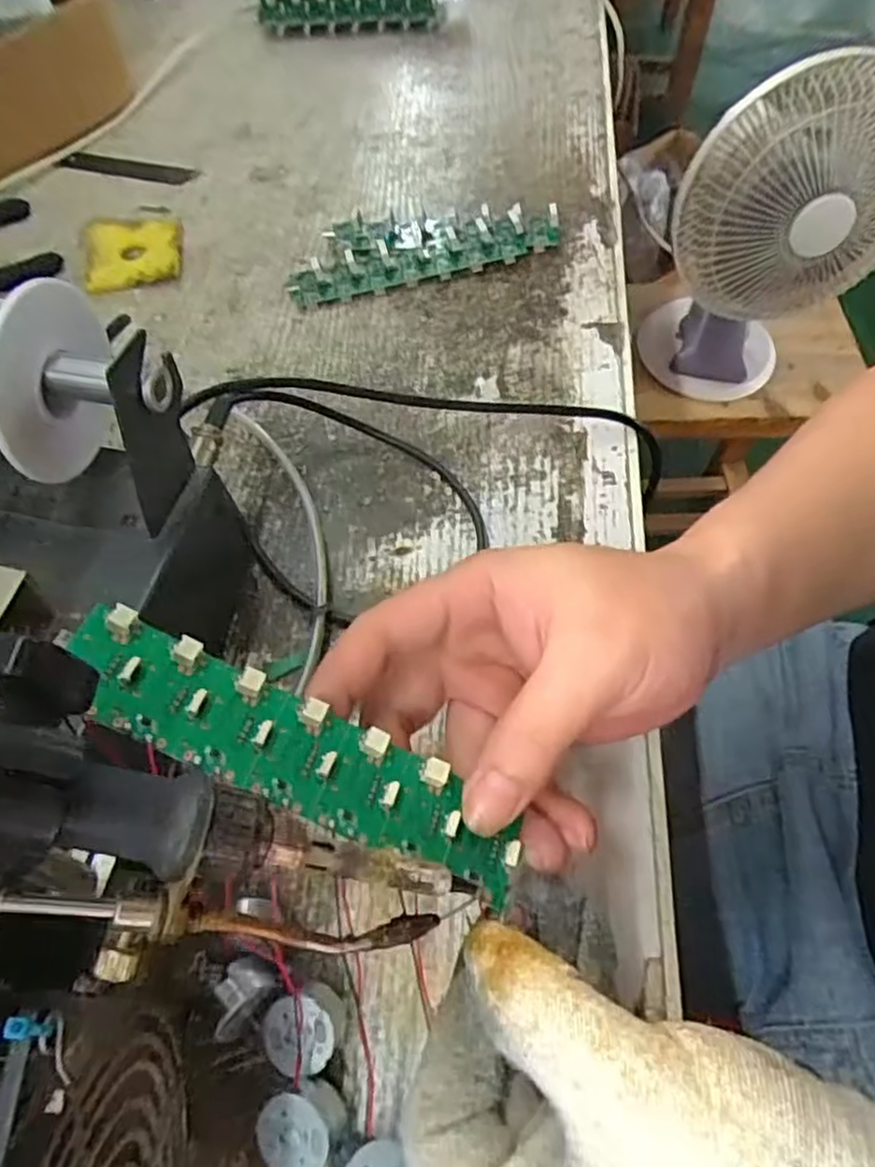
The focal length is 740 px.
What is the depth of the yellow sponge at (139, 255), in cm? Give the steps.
Edge pixels: (85, 255), (182, 255)
Actual span: about 6.0 cm
Span in the image = 182 - 85 = 97 px
Distance from the camera = focal length * actual span / span in the image = 740 * 6.0 / 97 = 45.8 cm
